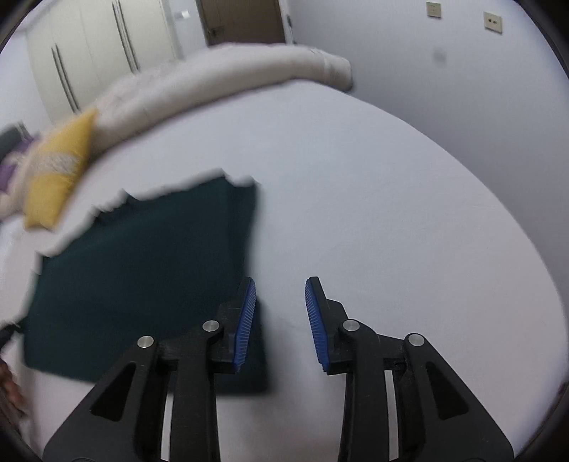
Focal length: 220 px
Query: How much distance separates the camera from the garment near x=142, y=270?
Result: 234 mm
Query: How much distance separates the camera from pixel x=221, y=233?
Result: 249 mm
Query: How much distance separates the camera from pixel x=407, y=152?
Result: 310 mm
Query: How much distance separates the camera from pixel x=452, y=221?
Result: 207 mm
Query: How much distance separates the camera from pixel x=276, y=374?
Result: 150 mm
